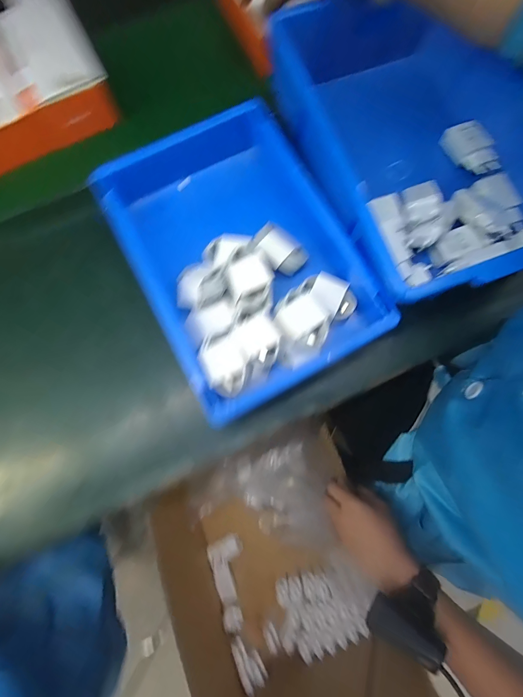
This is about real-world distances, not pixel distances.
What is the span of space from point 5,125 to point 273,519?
781 mm

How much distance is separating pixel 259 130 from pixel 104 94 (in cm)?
20.6

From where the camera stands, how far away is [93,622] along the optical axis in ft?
1.497

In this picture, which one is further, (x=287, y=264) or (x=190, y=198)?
(x=190, y=198)

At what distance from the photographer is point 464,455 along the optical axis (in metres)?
0.308

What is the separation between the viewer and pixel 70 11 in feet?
1.313

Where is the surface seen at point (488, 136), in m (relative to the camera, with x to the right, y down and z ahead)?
(0.281, -0.264, 0.387)

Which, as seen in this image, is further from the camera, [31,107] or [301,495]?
[301,495]

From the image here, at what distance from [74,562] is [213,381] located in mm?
419

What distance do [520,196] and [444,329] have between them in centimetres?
18.4

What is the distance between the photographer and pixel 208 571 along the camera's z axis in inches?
26.84

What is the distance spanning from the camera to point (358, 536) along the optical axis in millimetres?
422

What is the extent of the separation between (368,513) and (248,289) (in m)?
0.332

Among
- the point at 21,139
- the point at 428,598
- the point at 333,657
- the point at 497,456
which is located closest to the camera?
the point at 497,456

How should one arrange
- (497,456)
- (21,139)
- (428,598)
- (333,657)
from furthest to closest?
1. (333,657)
2. (21,139)
3. (428,598)
4. (497,456)

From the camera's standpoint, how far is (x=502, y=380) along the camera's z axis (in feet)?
0.958

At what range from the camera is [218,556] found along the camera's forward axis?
2.264ft

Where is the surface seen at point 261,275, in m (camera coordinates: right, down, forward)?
(0.000, -0.079, 0.341)

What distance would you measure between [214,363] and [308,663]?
64.6 centimetres

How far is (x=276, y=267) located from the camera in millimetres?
353

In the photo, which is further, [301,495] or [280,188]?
[301,495]

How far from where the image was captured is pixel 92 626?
451mm

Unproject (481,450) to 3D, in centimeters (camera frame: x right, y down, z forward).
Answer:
(19.7, 9.1, 29.0)
